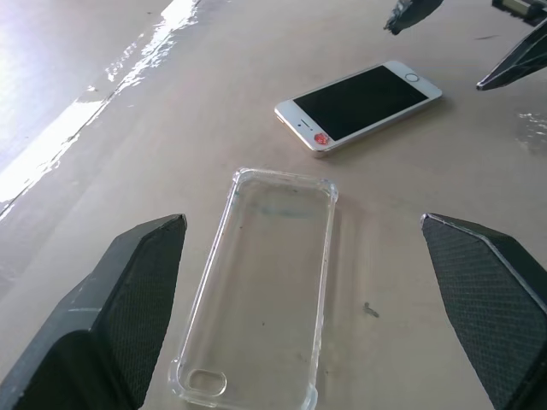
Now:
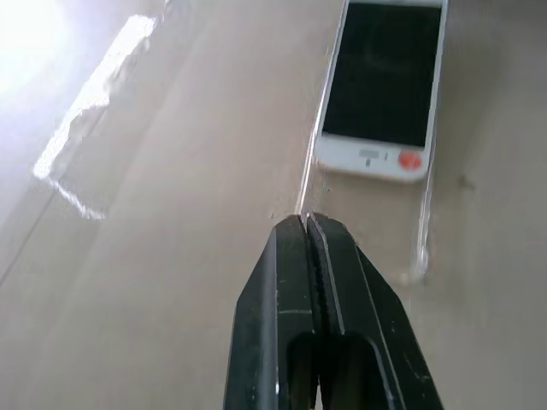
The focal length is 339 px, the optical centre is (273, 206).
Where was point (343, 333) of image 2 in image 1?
on the gripper
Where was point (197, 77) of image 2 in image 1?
[115, 202]
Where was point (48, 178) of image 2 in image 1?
out of view
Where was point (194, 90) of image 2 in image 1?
[109, 215]
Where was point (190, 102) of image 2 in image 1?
[102, 228]
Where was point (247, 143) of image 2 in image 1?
hidden
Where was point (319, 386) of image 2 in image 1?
on the gripper
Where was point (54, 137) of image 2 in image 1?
out of view
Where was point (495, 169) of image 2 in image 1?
[397, 316]
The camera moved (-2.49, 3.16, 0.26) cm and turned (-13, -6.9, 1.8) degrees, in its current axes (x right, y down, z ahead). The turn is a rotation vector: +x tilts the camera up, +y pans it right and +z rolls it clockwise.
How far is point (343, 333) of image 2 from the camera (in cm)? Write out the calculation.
Same point in image 1: it moves with the camera, so can't triangulate
Depth ≈ 5.7 cm
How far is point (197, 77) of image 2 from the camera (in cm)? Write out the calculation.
Same point in image 1: (115, 202)
Lens distortion: small
Without the rotation = (115, 202) rotated by (13, 6.9, -1.8) degrees = (158, 130)
Shift in y = 130 − 77 = 53 px
Pixels from centre = 130 − 206 = -76 px
Depth = (focal length × move down − pixels from centre × move ahead) ÷ shift = (339 × 3.16 − (-76) × 0.26) ÷ 53 = (1071.24 − (-19.76)) ÷ 53 = 1091 ÷ 53 = 20.6 cm
